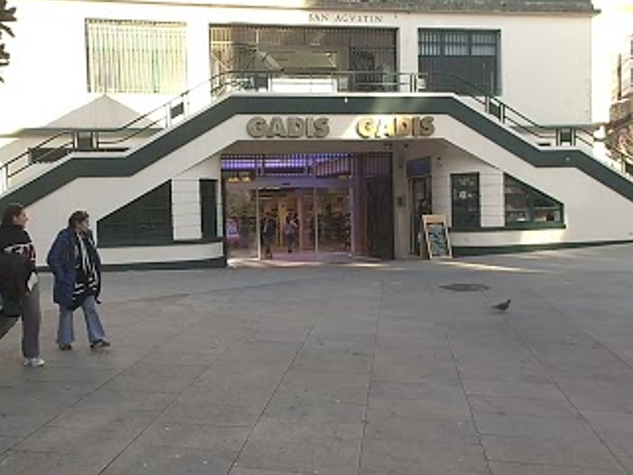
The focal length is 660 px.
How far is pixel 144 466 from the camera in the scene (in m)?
4.51

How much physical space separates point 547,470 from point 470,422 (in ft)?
3.10

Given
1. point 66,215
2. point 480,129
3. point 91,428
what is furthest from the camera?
point 480,129

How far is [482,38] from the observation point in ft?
70.3

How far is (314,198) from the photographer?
21537 mm

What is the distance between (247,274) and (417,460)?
10.4 m

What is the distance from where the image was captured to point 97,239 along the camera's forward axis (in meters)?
15.0

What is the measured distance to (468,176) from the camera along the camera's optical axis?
18.3 metres

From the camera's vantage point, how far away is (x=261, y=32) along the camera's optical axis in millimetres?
20048

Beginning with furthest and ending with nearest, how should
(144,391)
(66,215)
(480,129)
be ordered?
(480,129)
(66,215)
(144,391)

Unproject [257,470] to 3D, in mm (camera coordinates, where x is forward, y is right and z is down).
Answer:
(4490, -410, 1576)

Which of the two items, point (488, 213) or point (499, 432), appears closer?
point (499, 432)

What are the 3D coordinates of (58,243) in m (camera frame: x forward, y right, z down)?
(7.35, -2.97, 0.06)

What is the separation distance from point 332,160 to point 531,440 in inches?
652

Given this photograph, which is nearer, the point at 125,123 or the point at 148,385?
the point at 148,385

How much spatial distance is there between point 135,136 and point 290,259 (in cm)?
583

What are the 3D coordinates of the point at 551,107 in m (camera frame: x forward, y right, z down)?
(21.85, 7.63, -4.28)

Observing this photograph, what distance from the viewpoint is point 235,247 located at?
20944mm

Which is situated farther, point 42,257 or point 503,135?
point 503,135

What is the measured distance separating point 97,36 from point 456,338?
14.9 m

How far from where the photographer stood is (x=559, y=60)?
21.8m

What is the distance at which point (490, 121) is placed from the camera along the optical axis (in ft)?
58.0

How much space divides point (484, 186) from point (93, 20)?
12.1 metres
